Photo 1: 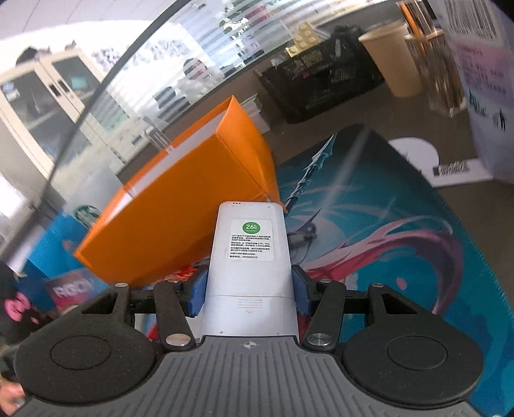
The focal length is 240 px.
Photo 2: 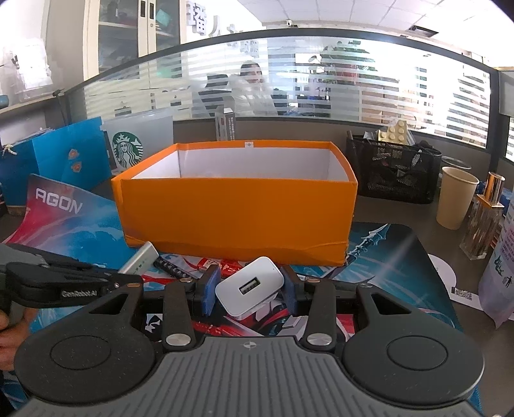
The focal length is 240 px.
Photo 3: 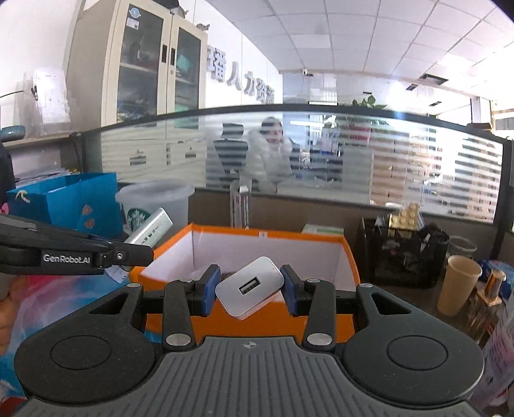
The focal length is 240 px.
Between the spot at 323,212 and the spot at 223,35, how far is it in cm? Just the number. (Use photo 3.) 274.1
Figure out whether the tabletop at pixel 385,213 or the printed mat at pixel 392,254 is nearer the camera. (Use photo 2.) printed mat
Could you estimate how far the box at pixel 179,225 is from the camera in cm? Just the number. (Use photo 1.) 23.4
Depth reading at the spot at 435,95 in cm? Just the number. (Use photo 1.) 17.2
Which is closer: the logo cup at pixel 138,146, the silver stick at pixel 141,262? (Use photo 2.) silver stick
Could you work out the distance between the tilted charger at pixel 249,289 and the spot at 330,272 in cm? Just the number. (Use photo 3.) 33.1
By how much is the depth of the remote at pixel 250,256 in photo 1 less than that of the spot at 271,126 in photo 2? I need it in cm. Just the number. 40.4
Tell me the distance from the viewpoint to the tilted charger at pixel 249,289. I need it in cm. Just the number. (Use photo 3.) 12.6
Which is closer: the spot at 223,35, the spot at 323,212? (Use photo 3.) spot at 323,212
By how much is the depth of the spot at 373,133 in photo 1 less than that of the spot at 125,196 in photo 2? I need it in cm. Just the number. 3.9
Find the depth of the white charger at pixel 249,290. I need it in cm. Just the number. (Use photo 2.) 12.7
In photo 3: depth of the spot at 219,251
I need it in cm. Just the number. 45.2
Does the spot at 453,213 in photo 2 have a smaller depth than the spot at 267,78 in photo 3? yep
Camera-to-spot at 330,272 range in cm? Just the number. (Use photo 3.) 41.3
